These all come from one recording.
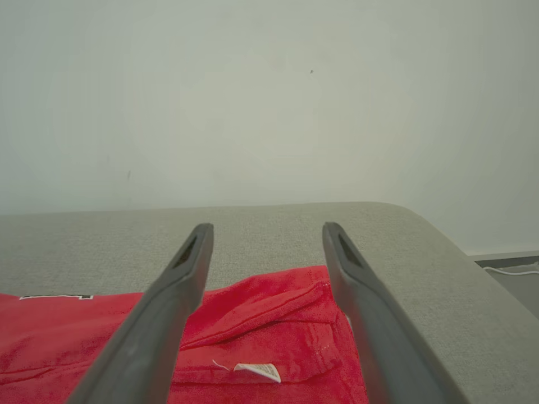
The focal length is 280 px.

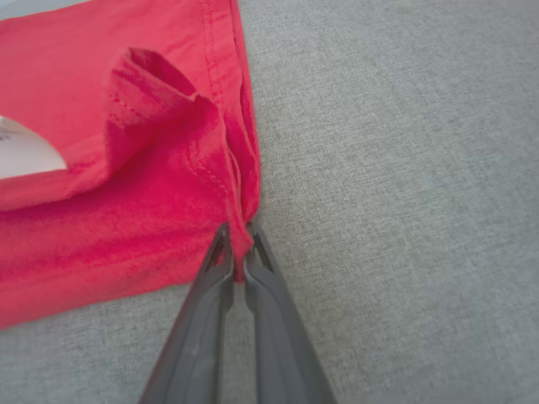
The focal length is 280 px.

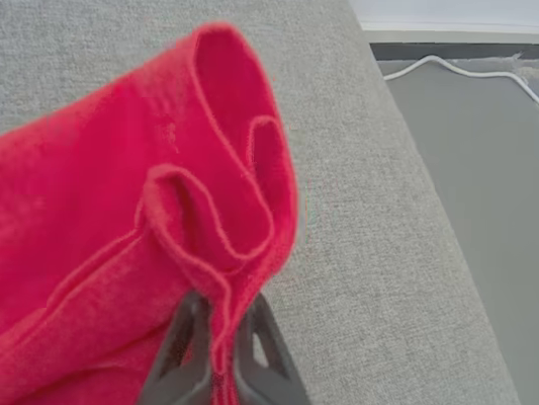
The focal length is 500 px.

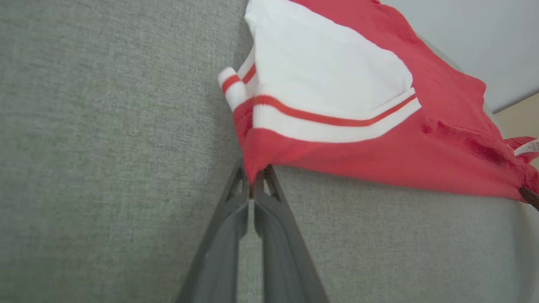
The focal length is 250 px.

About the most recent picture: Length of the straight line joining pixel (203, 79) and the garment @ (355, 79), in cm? 11.1 centimeters.
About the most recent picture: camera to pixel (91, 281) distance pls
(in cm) 7.2 centimeters.
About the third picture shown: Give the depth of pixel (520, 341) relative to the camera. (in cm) 63.5 centimeters.
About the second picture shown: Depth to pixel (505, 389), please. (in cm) 8.0 centimeters.
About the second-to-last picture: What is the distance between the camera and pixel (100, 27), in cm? 20.0 centimeters.
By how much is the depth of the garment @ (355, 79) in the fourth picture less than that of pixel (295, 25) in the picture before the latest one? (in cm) 7.7 centimeters.
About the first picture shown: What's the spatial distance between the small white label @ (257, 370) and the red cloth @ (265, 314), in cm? 4.2 centimeters.
